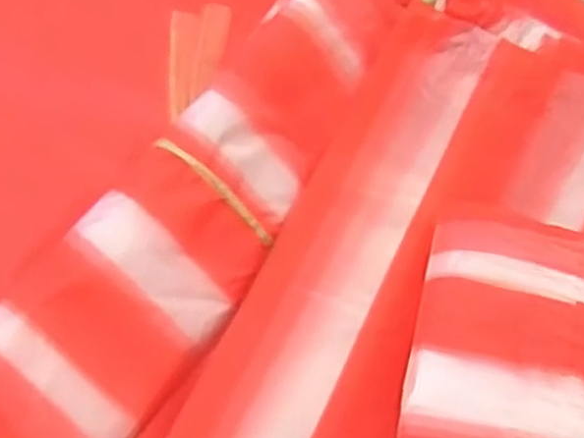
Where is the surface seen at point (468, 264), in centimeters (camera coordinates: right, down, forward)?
(7.7, 2.0, 35.2)

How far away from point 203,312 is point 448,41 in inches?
7.41

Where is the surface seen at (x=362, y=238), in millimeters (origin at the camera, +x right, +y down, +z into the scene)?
(34, 10, 394)

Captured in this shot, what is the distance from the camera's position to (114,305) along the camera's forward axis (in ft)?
1.169

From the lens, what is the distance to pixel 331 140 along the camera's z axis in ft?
1.330

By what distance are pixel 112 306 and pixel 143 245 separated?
3.3 centimetres

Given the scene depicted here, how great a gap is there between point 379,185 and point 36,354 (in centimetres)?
18.4

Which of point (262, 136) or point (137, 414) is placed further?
point (262, 136)

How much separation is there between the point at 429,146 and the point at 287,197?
0.253 feet

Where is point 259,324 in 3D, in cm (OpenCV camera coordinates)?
(-1.6, 5.0, 37.2)

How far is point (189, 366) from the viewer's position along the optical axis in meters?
0.366

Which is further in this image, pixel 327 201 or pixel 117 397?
pixel 327 201

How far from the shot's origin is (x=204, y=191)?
38.1 cm

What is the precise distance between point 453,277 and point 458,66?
0.127m

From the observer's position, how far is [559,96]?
0.421 metres

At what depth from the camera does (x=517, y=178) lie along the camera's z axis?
1.373 ft

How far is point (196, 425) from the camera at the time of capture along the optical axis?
0.351m

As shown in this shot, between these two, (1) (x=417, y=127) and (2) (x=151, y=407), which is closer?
(2) (x=151, y=407)

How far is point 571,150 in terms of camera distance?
0.419 m

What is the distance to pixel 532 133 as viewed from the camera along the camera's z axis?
42.1 centimetres

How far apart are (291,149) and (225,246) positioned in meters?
0.061
